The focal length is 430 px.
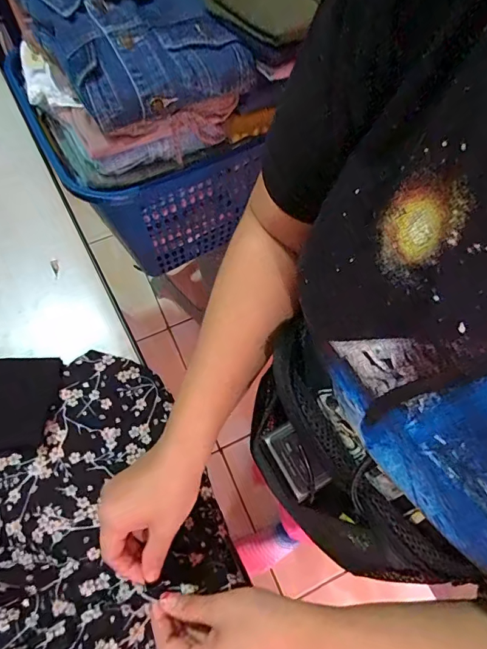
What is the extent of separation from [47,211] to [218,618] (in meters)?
0.652

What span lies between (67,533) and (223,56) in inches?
22.78

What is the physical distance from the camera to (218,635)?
0.317 metres

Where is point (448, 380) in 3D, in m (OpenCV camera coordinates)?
(0.093, 0.026, 0.197)

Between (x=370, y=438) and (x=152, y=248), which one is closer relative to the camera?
(x=370, y=438)

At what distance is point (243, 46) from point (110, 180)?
25.4 cm

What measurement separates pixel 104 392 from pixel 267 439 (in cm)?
24.4

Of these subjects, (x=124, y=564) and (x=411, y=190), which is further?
(x=124, y=564)

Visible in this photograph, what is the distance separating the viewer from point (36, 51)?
0.632m

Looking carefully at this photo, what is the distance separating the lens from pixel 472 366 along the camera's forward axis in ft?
0.608

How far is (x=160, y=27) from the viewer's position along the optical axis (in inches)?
21.29

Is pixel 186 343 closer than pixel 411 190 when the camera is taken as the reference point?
No

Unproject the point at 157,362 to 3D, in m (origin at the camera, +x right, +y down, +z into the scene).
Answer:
(-0.267, 0.119, 1.319)

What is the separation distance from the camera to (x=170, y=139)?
60.7 cm

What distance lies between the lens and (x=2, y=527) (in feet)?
1.369

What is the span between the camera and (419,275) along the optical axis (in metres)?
0.198

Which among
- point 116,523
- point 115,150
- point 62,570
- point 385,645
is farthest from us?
point 115,150

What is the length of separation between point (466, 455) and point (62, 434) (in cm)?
40.1

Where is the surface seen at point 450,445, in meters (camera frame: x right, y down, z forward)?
(0.098, 0.058, 0.206)

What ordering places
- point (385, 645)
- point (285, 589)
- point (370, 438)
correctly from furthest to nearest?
point (285, 589) → point (385, 645) → point (370, 438)

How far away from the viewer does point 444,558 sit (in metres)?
0.285

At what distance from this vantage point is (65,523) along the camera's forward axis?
40.1 centimetres

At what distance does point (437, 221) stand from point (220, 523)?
370mm
